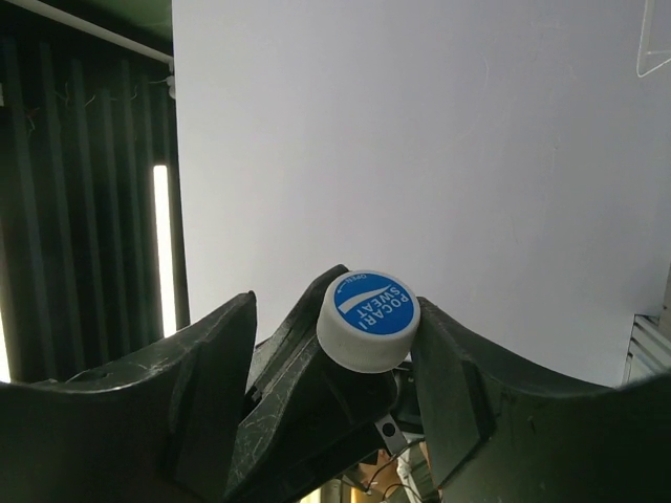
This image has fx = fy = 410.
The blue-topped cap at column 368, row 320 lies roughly 2.5 cm from the fingertips.
